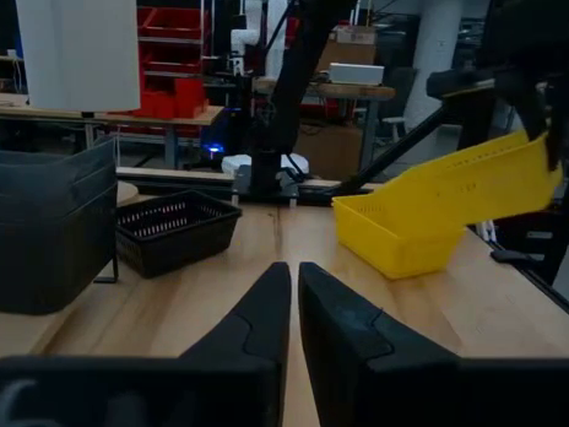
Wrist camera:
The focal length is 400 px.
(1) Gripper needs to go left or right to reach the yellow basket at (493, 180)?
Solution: right
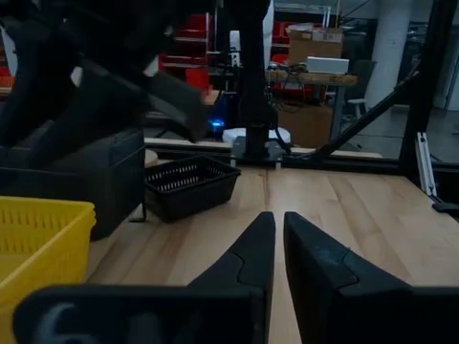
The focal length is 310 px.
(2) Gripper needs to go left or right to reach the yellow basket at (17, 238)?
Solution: left
